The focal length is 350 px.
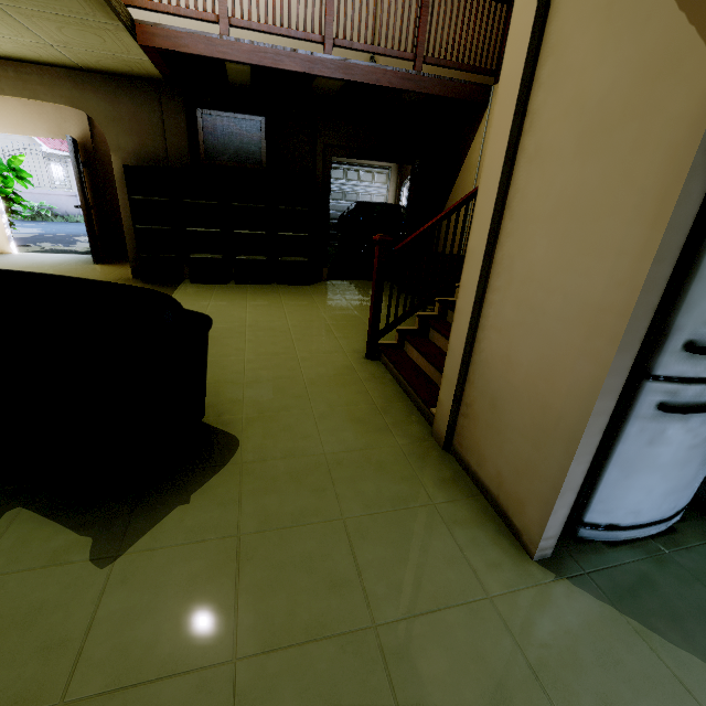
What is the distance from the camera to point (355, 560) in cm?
156

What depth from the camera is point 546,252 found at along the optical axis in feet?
4.86

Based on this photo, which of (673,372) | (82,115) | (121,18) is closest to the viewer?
(673,372)

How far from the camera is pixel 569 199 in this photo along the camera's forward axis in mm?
1364

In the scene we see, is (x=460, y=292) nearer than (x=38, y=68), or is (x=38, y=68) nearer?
(x=460, y=292)

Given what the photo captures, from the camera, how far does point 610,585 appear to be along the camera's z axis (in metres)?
1.55

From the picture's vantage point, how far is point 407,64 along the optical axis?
568 cm

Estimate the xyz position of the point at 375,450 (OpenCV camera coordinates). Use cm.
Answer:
(15, 63, 227)

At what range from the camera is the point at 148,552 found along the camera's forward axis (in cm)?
153

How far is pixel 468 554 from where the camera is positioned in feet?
5.36

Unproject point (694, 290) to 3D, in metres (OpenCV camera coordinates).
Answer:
(1.22, -0.22, 1.26)

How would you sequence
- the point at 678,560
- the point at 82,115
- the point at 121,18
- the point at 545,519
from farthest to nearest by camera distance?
the point at 82,115
the point at 121,18
the point at 678,560
the point at 545,519

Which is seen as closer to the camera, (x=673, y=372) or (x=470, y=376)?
(x=673, y=372)

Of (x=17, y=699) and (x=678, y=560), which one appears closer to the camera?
(x=17, y=699)

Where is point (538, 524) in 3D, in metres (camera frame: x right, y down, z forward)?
(0.83, 0.77, 1.58)

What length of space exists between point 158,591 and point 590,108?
2.43 m

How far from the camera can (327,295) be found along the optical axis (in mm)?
5801

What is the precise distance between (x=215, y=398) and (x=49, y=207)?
19598mm

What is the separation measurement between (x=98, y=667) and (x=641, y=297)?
84.2 inches

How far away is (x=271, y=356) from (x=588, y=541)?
9.02ft

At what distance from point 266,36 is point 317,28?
30.1 inches

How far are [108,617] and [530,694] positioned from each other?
150 centimetres

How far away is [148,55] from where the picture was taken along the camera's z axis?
4.04m
